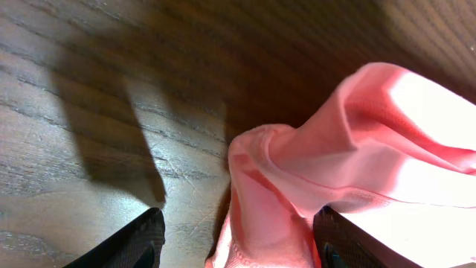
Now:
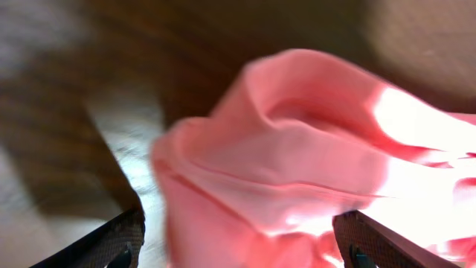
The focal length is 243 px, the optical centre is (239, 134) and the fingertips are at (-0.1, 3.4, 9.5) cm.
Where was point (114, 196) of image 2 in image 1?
[147, 176]
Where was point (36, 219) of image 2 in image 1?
[87, 189]
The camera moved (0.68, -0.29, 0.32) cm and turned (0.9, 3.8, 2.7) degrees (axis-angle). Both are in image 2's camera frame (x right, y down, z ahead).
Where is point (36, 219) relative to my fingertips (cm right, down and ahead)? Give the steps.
In image 1: (87, 189)
Lens distortion: small
Without the rotation = (87, 189) rotated by (-0.9, -3.8, -2.7) degrees = (66, 203)
Disparity in x = 66 - 36 = 30 px
Pixels from centre = 66 - 239 = -173 px
Depth = (focal length * move right - pixels from centre * move ahead) / disparity = (243 * 0.68 - (-173) * 0.32) / 30 = (165.24 - (-55.36)) / 30 = 220.6 / 30 = 7.4 cm
Right of the camera: about -6.4 cm
Down from the camera: about 2.6 cm
Offset = (right, down, depth) - fingertips = (-6.4, 2.6, 7.4) - (-0.1, 3.4, 9.5) = (-6.3, -0.8, -2.1) cm
Would closing now pinch that exact spot? no
